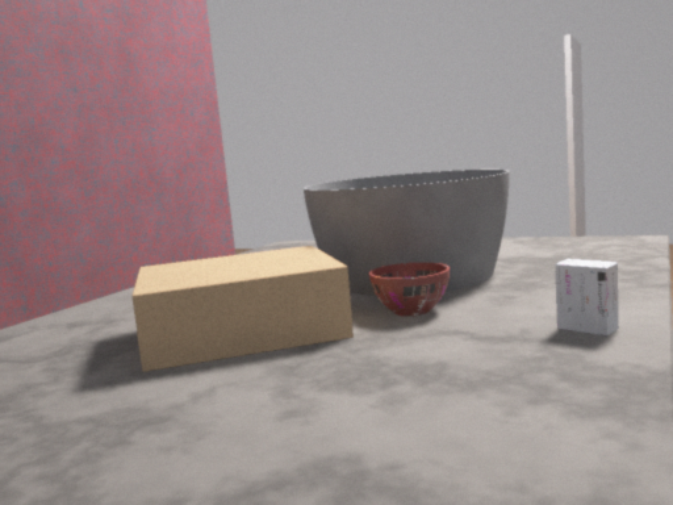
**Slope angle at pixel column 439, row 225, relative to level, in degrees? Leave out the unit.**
80

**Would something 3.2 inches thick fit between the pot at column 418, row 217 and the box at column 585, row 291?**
Yes

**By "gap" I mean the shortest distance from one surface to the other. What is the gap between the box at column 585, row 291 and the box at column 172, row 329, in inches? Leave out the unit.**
7.1

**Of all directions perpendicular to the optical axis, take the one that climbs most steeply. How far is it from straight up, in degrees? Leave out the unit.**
9

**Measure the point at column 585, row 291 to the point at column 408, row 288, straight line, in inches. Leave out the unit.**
6.3

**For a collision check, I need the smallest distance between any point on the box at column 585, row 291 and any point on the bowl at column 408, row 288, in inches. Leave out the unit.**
4.4

